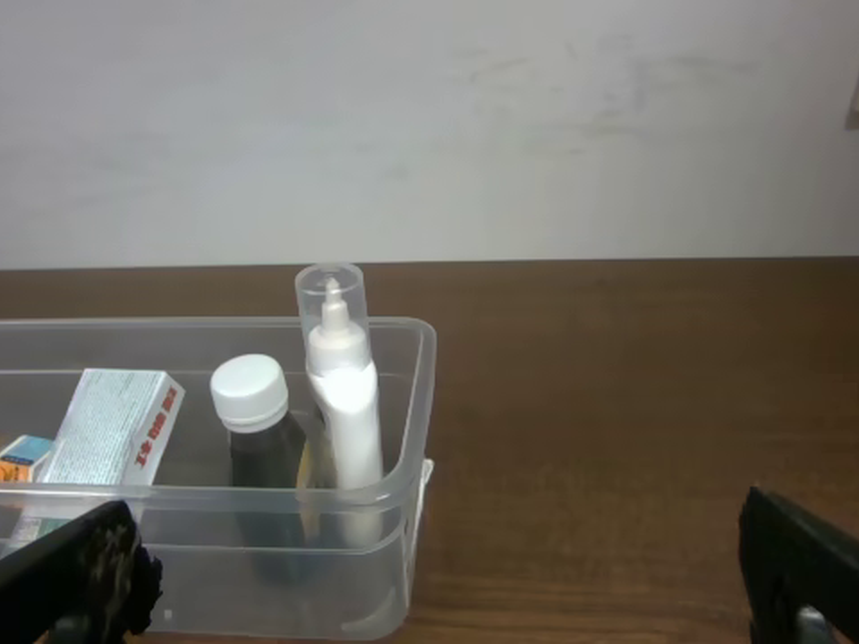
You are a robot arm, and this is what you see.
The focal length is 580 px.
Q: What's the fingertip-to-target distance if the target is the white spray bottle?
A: about 17.6 cm
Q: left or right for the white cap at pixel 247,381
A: left
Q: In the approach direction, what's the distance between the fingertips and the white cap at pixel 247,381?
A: about 13.8 cm
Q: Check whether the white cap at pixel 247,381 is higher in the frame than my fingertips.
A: yes
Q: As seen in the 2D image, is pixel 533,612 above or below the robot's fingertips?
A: below
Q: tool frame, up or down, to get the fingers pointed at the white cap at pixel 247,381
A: down
